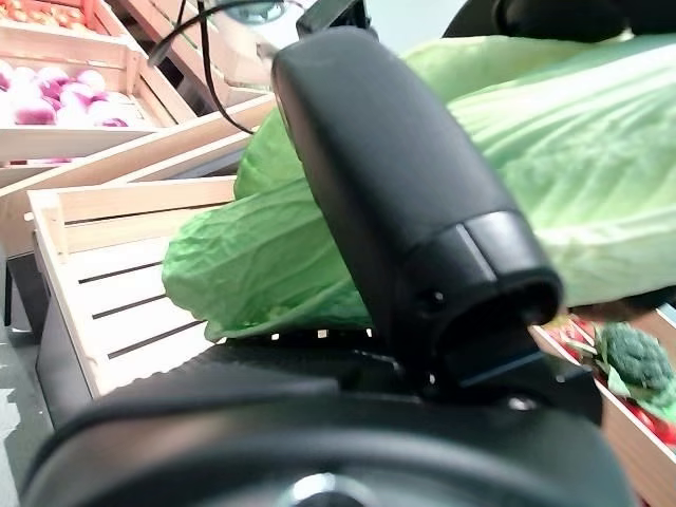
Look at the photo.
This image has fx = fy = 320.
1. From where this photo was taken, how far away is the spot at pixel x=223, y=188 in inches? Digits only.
26.0
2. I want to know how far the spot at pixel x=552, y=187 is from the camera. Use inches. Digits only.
3.3
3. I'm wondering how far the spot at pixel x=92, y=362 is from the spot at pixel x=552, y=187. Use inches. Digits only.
16.9
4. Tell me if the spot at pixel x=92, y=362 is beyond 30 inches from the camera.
No
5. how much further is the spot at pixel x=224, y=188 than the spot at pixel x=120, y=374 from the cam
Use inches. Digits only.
8.7
